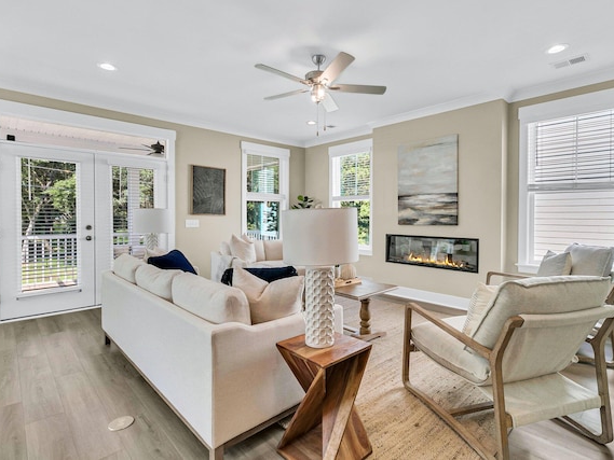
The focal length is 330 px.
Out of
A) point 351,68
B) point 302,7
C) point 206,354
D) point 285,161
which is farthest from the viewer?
point 285,161

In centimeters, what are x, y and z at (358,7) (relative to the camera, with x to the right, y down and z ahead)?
(37, -158, 233)

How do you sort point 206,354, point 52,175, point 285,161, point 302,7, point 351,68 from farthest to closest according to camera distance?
point 285,161 → point 52,175 → point 351,68 → point 302,7 → point 206,354

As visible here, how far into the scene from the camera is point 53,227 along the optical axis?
403 cm

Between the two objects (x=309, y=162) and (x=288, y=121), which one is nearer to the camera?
(x=288, y=121)

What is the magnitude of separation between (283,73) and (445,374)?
9.01 feet

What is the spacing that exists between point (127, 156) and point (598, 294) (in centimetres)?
504

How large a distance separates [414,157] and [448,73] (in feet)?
4.63

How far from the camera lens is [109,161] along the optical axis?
14.5 feet

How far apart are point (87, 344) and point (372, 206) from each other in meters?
4.07

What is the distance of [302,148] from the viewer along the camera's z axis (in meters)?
6.68

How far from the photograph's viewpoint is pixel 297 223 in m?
1.56

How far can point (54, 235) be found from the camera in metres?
4.04

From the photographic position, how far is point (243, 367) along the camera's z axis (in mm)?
1645

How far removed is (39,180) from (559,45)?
18.1 feet

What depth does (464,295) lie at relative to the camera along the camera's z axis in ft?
13.9

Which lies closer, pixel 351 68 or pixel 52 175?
pixel 351 68

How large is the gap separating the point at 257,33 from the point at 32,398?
3.09 m

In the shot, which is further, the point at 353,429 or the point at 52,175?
the point at 52,175

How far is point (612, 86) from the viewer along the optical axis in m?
3.31

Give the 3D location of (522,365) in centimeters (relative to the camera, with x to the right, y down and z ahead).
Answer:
(110, 69, 166)

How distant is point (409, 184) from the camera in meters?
4.77

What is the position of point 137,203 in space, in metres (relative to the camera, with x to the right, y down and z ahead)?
(-2.36, -0.38, 4.67)
